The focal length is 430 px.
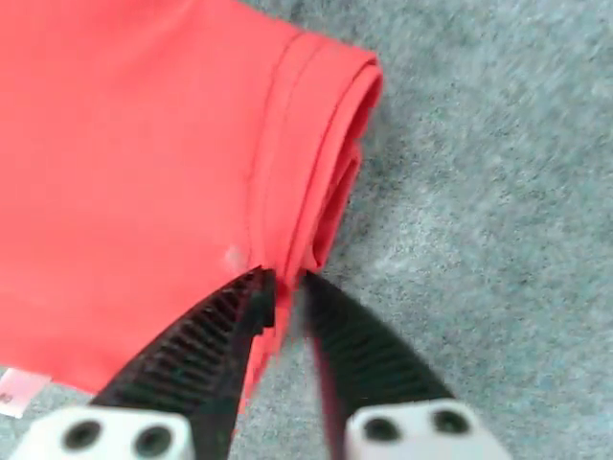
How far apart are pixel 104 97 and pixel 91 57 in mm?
12

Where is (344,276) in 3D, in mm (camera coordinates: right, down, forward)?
(18, 21, 177)

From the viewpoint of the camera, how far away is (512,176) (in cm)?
15.6

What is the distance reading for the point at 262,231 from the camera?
13.8 cm

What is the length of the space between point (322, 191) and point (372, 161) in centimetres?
3.8

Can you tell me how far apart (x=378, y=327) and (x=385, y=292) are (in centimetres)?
7.6

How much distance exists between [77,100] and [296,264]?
0.086m

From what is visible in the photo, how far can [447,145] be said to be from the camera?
15.2 cm

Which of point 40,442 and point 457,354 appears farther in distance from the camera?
point 457,354

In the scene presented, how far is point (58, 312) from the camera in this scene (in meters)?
0.172

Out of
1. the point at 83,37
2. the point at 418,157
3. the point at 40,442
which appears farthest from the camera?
the point at 418,157

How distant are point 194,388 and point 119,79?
9.6cm

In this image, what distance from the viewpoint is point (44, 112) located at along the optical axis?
140 mm

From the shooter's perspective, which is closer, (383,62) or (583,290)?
(383,62)

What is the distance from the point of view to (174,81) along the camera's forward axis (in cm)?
13.3

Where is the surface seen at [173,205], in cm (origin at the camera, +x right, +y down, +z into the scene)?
(-4.3, -0.6, 14.7)

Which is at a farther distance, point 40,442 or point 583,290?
point 583,290

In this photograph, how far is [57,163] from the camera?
5.73 inches

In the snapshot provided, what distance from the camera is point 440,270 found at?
174 millimetres

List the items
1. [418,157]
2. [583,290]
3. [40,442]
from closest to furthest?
[40,442] → [418,157] → [583,290]

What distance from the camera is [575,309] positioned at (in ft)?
0.594

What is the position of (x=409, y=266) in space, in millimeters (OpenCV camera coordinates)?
(43, 17, 174)

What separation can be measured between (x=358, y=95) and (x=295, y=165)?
26 millimetres
